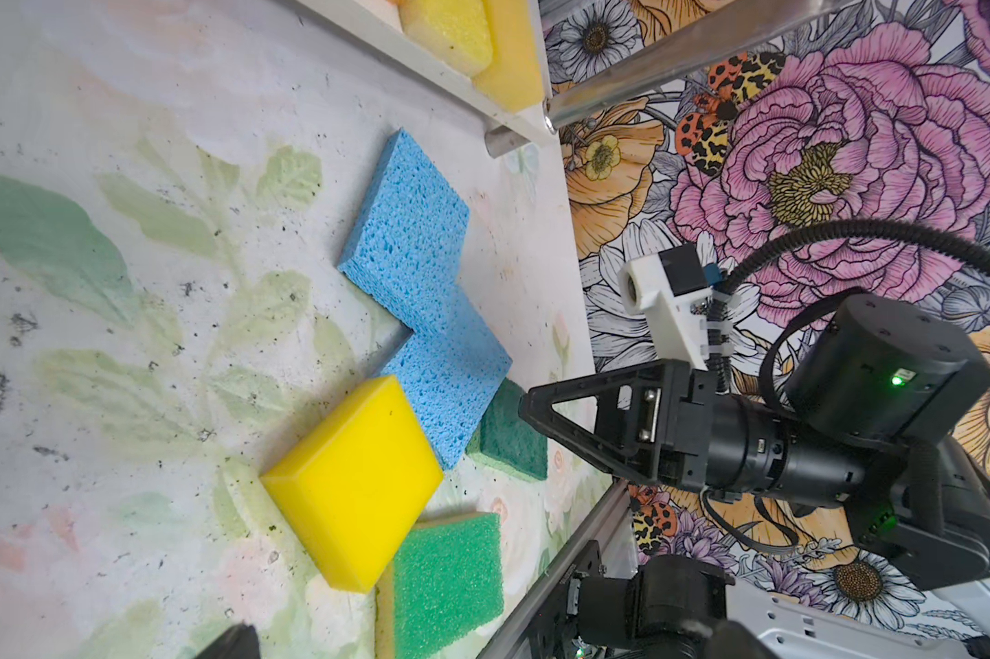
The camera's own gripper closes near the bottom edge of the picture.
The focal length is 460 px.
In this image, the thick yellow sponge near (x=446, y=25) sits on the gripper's left.
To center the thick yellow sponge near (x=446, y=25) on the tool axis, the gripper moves 0.9 inches to the left and 5.5 inches up.
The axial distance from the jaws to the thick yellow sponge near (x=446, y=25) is 9.5 inches.
